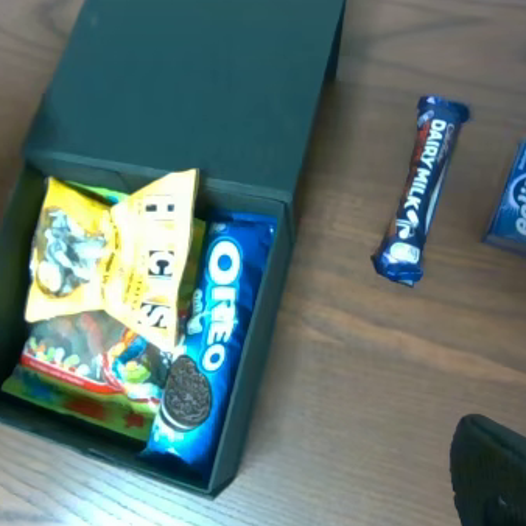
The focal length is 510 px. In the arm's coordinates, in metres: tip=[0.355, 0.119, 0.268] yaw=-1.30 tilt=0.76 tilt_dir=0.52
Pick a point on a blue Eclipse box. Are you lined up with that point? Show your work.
Blue Eclipse box: pixel (525, 221)
Going straight down, the gripper lands at: (287, 436)
Error right in the picture ≈ 0.164 m
Error up in the picture ≈ 0.139 m
Picture right, in the arm's axes = (cos(yaw), sin(yaw)) = (cos(-1.30), sin(-1.30)) = (0.267, -0.964)
Picture up, in the arm's axes = (-sin(yaw), cos(yaw)) = (0.964, 0.267)
Move = error right * picture right + error up * picture up = 0.164 * (0.267, -0.964) + 0.139 * (0.964, 0.267) = (0.178, -0.121) m
Goal = tip + move = (0.355, 0.119) + (0.178, -0.121) = (0.533, -0.002) m
Distance to move = sqrt(0.178^2 + (-0.121)^2) = 0.215 m
Lined up (within 0.02 m)? 0.215 >= 0.02, so no
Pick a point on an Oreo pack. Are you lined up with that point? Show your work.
Oreo pack: pixel (187, 430)
Going straight down, the gripper lands at: (287, 436)
Error right in the picture ≈ -0.057 m
Error up in the picture ≈ 0.004 m
Picture right, in the arm's axes = (cos(yaw), sin(yaw)) = (cos(-1.30), sin(-1.30)) = (0.267, -0.964)
Picture up, in the arm's axes = (-sin(yaw), cos(yaw)) = (0.964, 0.267)
Move = error right * picture right + error up * picture up = -0.057 * (0.267, -0.964) + 0.004 * (0.964, 0.267) = (-0.011, 0.056) m
Goal = tip + move = (0.355, 0.119) + (-0.011, 0.056) = (0.344, 0.175) m
Distance to move = sqrt((-0.011)^2 + 0.056^2) = 0.057 m
Lined up (within 0.02 m)? 0.057 >= 0.02, so no
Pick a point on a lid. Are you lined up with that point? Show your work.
Lid: pixel (182, 92)
Going straight down, the gripper lands at: (287, 436)
Error right in the picture ≈ -0.057 m
Error up in the picture ≈ 0.229 m
Picture right, in the arm's axes = (cos(yaw), sin(yaw)) = (cos(-1.30), sin(-1.30)) = (0.267, -0.964)
Picture up, in the arm's axes = (-sin(yaw), cos(yaw)) = (0.964, 0.267)
Move = error right * picture right + error up * picture up = -0.057 * (0.267, -0.964) + 0.229 * (0.964, 0.267) = (0.206, 0.116) m
Goal = tip + move = (0.355, 0.119) + (0.206, 0.116) = (0.561, 0.235) m
Distance to move = sqrt(0.206^2 + 0.116^2) = 0.236 m
Lined up (within 0.02 m)? 0.236 >= 0.02, so no
